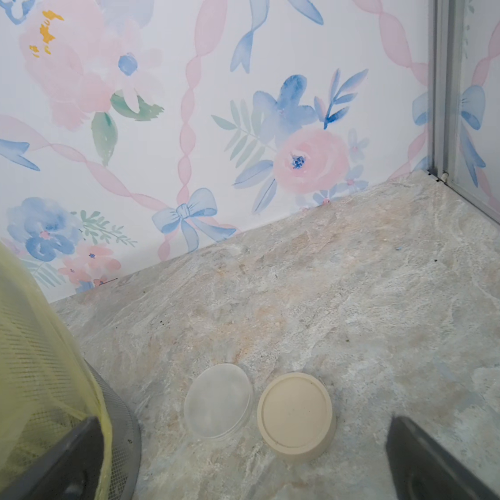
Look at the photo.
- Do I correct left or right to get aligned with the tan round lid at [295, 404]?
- right
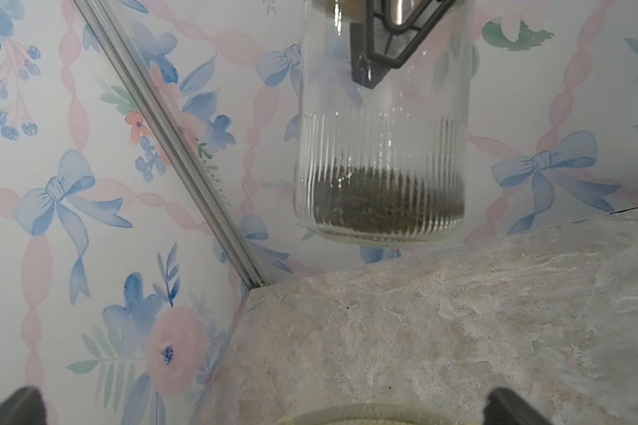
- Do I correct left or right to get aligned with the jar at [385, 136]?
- right
